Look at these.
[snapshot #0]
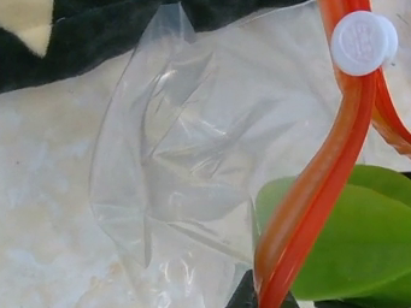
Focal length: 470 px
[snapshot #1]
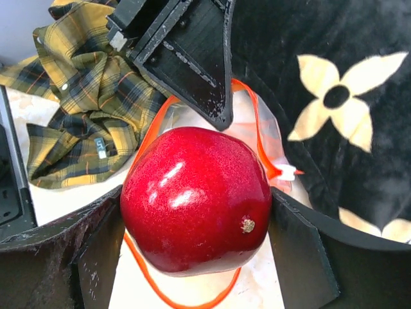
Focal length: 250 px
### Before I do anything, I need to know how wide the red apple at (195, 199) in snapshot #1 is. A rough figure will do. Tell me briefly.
Around 7 centimeters, I'd say.

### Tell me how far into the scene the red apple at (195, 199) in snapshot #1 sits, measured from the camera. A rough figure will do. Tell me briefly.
Looks like 10 centimeters.

